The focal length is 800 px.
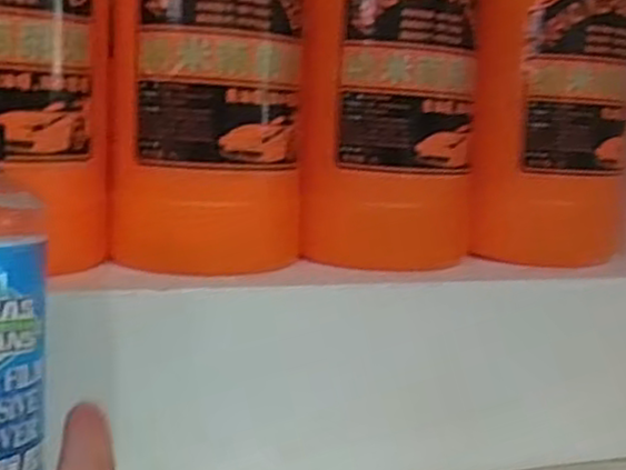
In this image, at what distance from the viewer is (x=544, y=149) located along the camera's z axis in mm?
507

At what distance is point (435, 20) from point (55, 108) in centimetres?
21.7

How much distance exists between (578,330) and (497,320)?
2.19 inches

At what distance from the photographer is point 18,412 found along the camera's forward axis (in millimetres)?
319

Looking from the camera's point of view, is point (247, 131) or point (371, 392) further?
point (371, 392)

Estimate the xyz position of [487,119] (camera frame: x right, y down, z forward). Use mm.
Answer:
(115, -76, 519)

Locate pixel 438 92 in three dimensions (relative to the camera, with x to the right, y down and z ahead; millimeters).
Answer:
(75, -85, 475)

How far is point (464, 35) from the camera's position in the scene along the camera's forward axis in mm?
477

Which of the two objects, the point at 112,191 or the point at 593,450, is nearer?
the point at 112,191

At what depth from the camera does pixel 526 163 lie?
510mm

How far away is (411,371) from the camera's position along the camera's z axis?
530 mm

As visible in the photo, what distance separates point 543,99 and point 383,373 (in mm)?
206

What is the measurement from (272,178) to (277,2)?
102mm

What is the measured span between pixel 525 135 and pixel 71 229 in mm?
282

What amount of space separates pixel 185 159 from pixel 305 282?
113mm

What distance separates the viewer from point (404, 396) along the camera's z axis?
1.738 ft

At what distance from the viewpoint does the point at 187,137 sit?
0.44 metres

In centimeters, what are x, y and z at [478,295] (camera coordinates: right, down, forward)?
(11.1, 4.0, 53.2)

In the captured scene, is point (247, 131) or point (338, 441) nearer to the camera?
point (247, 131)

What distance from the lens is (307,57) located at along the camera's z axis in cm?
48.6

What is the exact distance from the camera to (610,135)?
520mm
